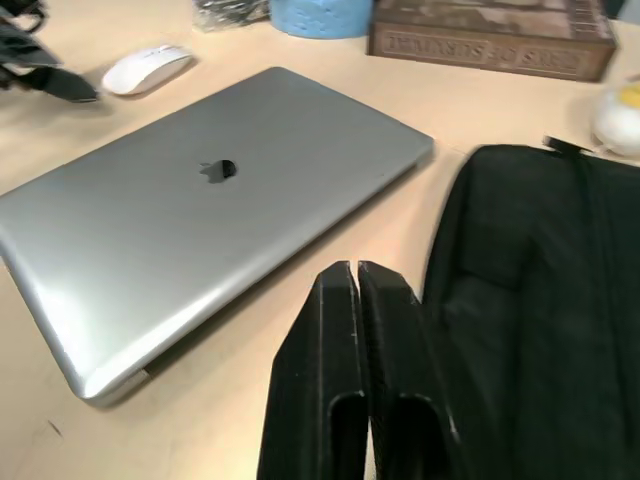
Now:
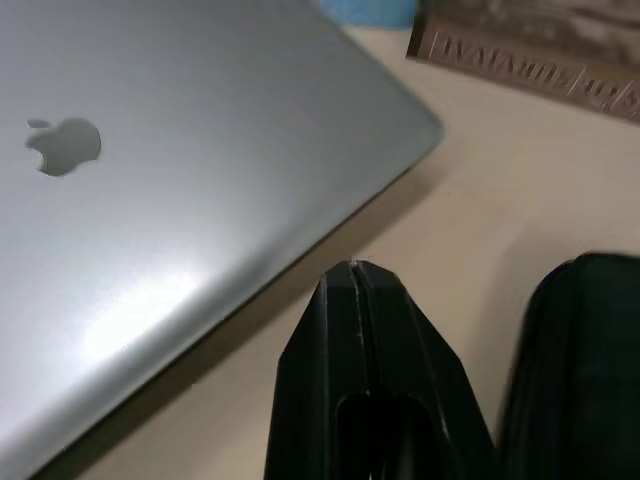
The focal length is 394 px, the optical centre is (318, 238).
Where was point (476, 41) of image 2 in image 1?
[413, 35]
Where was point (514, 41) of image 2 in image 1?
[439, 31]
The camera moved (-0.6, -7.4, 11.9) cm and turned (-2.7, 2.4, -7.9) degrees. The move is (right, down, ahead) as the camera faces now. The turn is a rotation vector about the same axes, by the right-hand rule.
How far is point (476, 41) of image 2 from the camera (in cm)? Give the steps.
In image 1: (413, 35)
Lens distortion: small
With the camera's turn undone = (413, 35) rotated by (2.7, -2.4, 7.9) degrees = (426, 28)
Disparity in x = 426 - 476 = -50 px
Pixels from centre = 426 - 318 = 108 px
Depth = (focal length * move right - pixels from centre * move ahead) / disparity = (394 * (-0.6) - 108 * 11.9) / (-50) = (-236.4 - 1285.2) / (-50) = -1521.6 / (-50) = 30.4 cm
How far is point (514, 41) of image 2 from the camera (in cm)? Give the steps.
In image 1: (439, 31)
Lens distortion: small
With the camera's turn undone = (439, 31) rotated by (2.7, -2.4, 7.9) degrees = (453, 28)
Disparity in x = 453 - 514 = -61 px
Pixels from centre = 453 - 318 = 135 px
Depth = (focal length * move right - pixels from centre * move ahead) / disparity = (394 * (-0.6) - 135 * 11.9) / (-61) = (-236.4 - 1606.5) / (-61) = -1842.9 / (-61) = 30.2 cm
